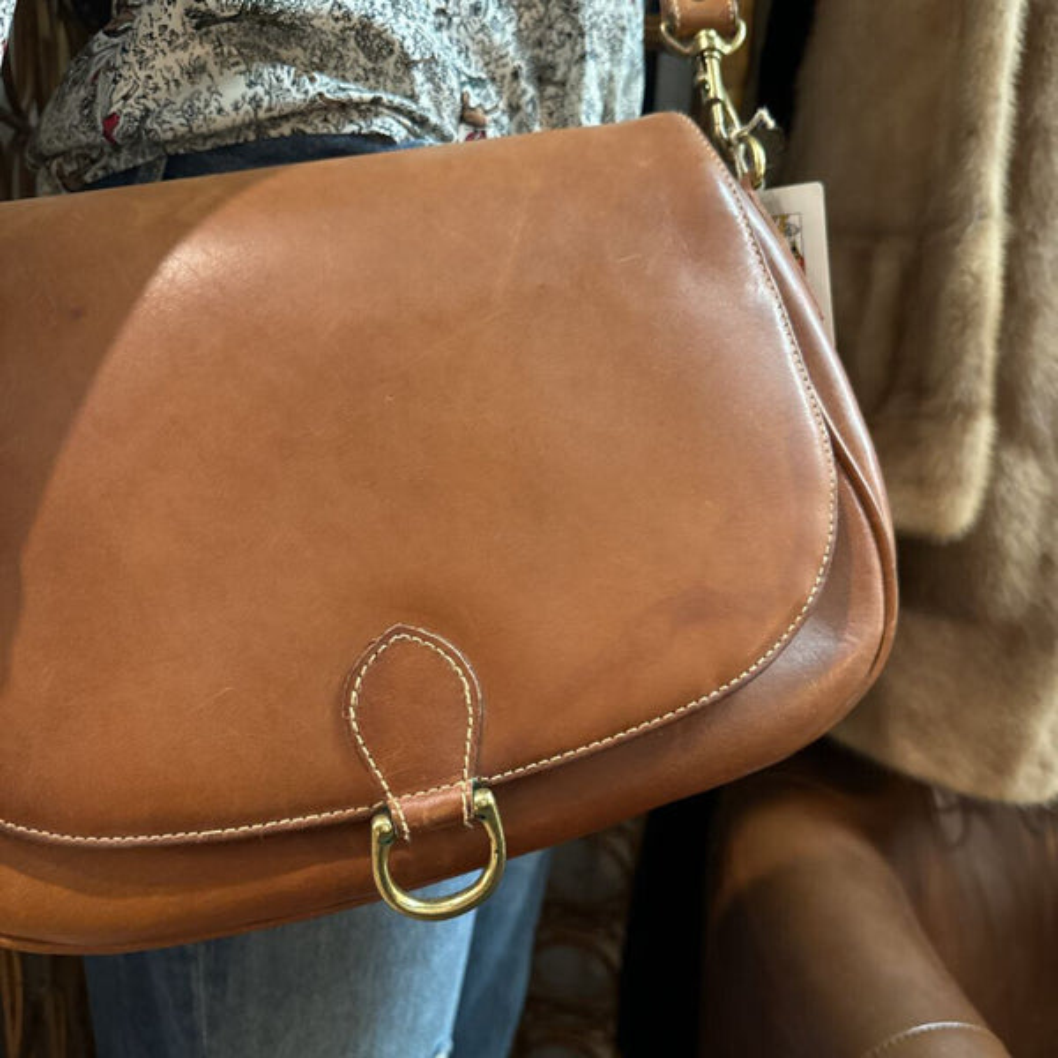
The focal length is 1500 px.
If I'm looking through this camera, how far away is the leather strap loop tab located at (417, 727)? A rough figure will do. -> About 410 mm.
Please report the distance between the lens and the brass swivel clasp. A rough figure will do. -> Around 500 mm.
What's the range from the camera to the brass d-ring? A rough figure will do. -> I'd estimate 409 mm.
Are the camera and the point at (900, 344) separated by more than 900 mm? Return a boolean. -> False
quick q: the point at (1028, 339) under 220 mm from the cam? Return a boolean. -> False
what is distance of the point at (785, 81) to the camera
A rough figure will do. -> Maybe 613 mm.
